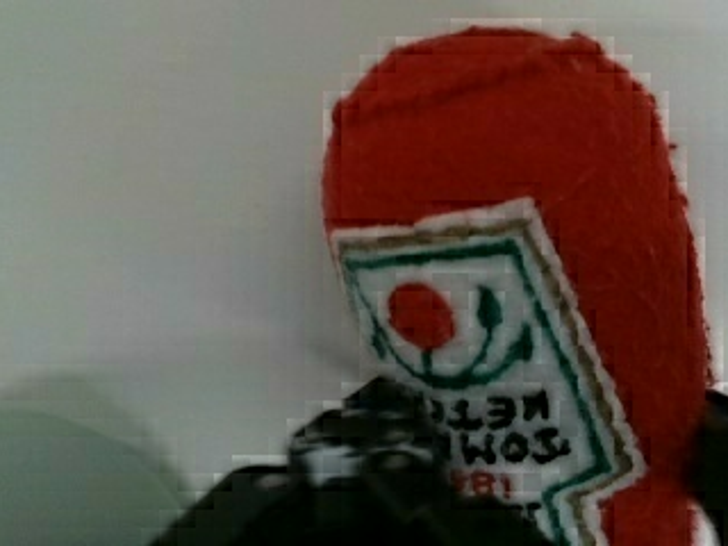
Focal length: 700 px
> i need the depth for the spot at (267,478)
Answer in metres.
0.104 m
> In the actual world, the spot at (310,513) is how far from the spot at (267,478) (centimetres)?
0.8 cm
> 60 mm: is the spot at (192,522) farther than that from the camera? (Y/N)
Y
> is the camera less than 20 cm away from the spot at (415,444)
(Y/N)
Y
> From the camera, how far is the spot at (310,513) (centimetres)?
10.3 cm
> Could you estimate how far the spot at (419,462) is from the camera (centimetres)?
10.7 cm
